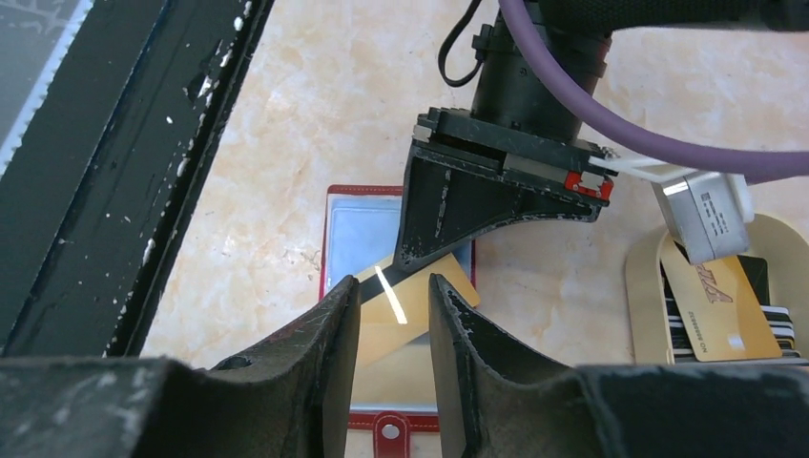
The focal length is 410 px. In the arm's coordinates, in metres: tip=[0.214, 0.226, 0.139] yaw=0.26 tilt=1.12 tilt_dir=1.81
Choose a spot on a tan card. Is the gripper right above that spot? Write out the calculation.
Tan card: at (726, 323)
Going straight down, the gripper lands at: (388, 310)
Gap right in the picture ≈ 0.207 m
Gap up in the picture ≈ -0.010 m
Picture right, in the arm's axes = (cos(yaw), sin(yaw)) = (cos(0.26), sin(0.26)) = (0.966, 0.257)
Picture up, in the arm's axes = (-sin(yaw), cos(yaw)) = (-0.257, 0.966)
Move = gap right * picture right + gap up * picture up = 0.207 * (0.966, 0.257) + (-0.010) * (-0.257, 0.966) = (0.203, 0.044) m
Target = tip + move = (0.214, 0.226) + (0.203, 0.044) = (0.417, 0.270) m
Distance to move = sqrt(0.203^2 + 0.044^2) = 0.208 m
Lined up (within 0.02 m)? 0.208 >= 0.02, so no
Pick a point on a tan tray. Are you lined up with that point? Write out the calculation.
Tan tray: at (779, 245)
Going straight down, the gripper lands at: (388, 310)
Gap right in the picture ≈ 0.248 m
Gap up in the picture ≈ 0.038 m
Picture right, in the arm's axes = (cos(yaw), sin(yaw)) = (cos(0.26), sin(0.26)) = (0.966, 0.257)
Picture up, in the arm's axes = (-sin(yaw), cos(yaw)) = (-0.257, 0.966)
Move = gap right * picture right + gap up * picture up = 0.248 * (0.966, 0.257) + 0.038 * (-0.257, 0.966) = (0.230, 0.100) m
Target = tip + move = (0.214, 0.226) + (0.230, 0.100) = (0.444, 0.326) m
Distance to move = sqrt(0.230^2 + 0.100^2) = 0.251 m
Lined up (within 0.02 m)? 0.251 >= 0.02, so no
